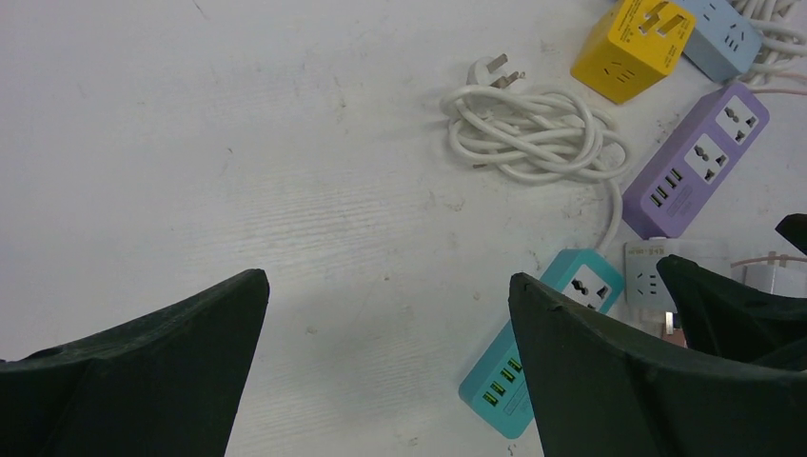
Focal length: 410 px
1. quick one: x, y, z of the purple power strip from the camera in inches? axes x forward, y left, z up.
(13.7, -8.9, 1.2)
